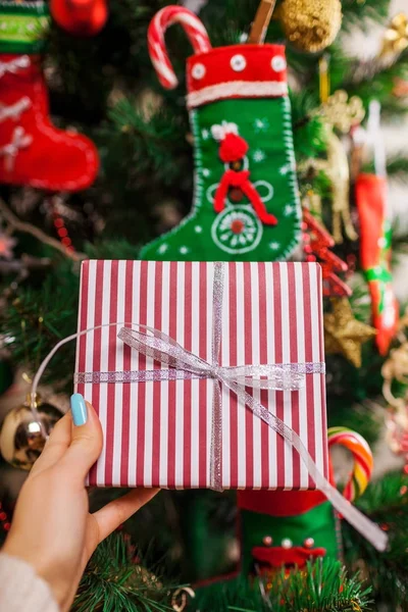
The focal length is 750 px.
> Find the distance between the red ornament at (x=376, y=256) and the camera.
Along the camera's viewing axis, the red ornament at (x=376, y=256) is 69.2 centimeters out.
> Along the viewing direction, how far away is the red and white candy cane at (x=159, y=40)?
The red and white candy cane at (x=159, y=40) sits 61.4 centimeters from the camera.
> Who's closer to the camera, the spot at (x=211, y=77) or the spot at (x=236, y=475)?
Comparing the spot at (x=211, y=77) with the spot at (x=236, y=475), the nearer to the camera is the spot at (x=236, y=475).
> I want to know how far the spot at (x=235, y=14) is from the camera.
The camera's distance to the spot at (x=235, y=14) comes out to 63.6 centimeters.
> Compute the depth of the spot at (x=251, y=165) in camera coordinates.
The camera's distance to the spot at (x=251, y=165) comes out to 63.4 centimeters.
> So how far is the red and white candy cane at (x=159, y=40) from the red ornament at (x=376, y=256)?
The real-world distance between the red and white candy cane at (x=159, y=40) and the red ornament at (x=376, y=256) is approximately 27.2 centimeters.
